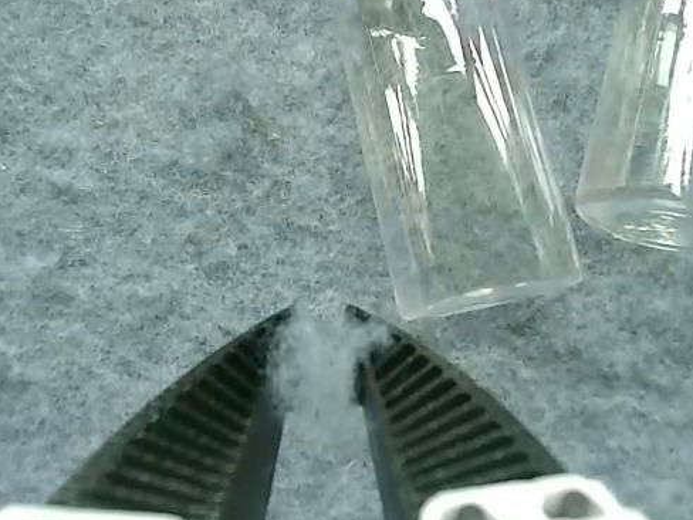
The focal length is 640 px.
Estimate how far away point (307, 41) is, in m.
0.181
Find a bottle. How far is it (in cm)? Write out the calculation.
Position in the image: (476, 230)
Endpoints: (356, 115), (523, 78)
Size in the image = √((523 - 356)² + (115 - 78)²) = 171 px
Actual size ≈ 4.8 cm
Distance = focal length × actual size / size in the image = 640 × 4.8 / 171 = 18.0 cm
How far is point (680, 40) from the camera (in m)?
0.157
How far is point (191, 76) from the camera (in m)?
0.179
